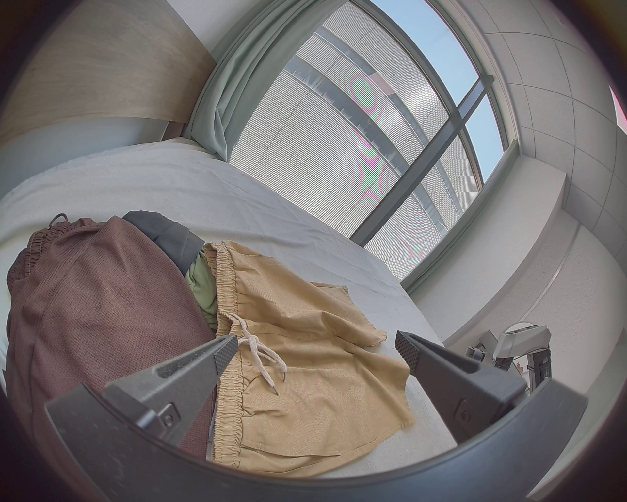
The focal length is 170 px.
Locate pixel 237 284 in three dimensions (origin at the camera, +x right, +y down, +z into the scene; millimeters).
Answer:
(-112, 49, 238)

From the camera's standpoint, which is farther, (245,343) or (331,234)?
(331,234)

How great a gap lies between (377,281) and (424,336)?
42.5 cm

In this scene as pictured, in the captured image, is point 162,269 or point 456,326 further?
point 456,326

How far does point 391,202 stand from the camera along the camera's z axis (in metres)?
1.404

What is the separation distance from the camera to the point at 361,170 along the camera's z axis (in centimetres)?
123.8

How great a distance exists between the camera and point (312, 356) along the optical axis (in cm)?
27.4

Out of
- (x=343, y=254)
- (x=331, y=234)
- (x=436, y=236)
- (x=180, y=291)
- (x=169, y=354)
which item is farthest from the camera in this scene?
(x=436, y=236)

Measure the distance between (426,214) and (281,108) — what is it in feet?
5.328

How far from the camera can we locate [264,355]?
21.6 centimetres

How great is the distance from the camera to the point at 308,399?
0.213 metres

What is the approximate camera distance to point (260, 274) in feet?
0.910

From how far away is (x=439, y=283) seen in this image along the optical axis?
1714 mm

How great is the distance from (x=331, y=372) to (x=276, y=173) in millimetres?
1152

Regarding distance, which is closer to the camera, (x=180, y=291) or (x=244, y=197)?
(x=180, y=291)

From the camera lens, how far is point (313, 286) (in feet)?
1.295

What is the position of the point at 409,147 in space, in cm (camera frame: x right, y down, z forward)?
(84.9, -91.8, 121.8)

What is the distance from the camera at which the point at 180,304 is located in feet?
0.589

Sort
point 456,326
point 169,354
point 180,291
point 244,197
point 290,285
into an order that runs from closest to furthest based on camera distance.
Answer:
point 169,354, point 180,291, point 290,285, point 244,197, point 456,326

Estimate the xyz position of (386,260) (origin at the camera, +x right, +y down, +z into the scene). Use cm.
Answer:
(81.0, 9.7, 177.1)

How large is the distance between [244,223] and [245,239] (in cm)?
8.9

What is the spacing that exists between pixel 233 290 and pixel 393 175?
1562 mm

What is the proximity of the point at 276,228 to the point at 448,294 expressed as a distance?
2.032 m
